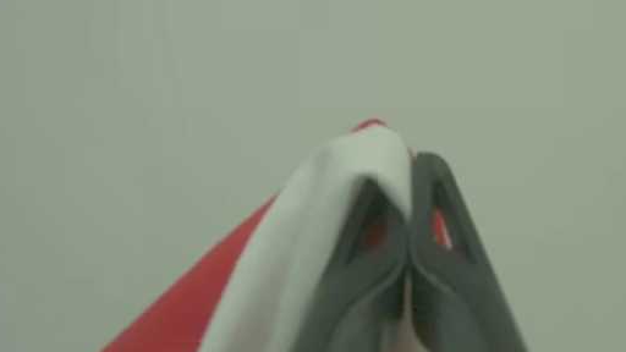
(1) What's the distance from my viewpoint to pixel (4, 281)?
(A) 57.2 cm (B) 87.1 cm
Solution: (A)
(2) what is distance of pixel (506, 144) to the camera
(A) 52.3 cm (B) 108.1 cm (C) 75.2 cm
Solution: (A)
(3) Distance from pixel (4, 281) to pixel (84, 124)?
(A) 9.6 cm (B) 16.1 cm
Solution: (B)
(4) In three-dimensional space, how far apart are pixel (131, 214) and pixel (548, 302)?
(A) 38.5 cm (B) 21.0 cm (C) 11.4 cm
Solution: (A)
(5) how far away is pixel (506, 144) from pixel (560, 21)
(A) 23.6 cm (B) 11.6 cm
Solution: (B)
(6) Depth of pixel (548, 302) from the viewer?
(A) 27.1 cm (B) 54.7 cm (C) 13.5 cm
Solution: (B)
